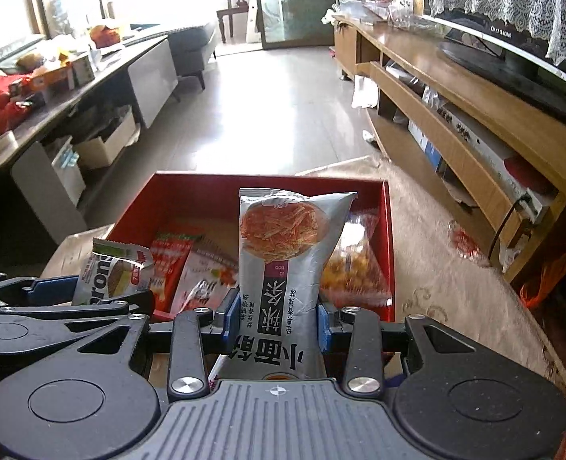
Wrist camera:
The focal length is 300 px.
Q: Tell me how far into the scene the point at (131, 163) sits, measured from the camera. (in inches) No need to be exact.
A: 41 inches.
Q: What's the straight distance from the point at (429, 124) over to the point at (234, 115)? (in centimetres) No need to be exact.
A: 94 centimetres.
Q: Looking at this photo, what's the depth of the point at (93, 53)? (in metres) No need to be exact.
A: 0.82 metres.
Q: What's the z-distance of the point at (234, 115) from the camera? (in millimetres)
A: 1232 millimetres.
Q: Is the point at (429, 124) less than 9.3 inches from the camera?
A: Nope.
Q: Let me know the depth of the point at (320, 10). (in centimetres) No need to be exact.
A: 209 centimetres.
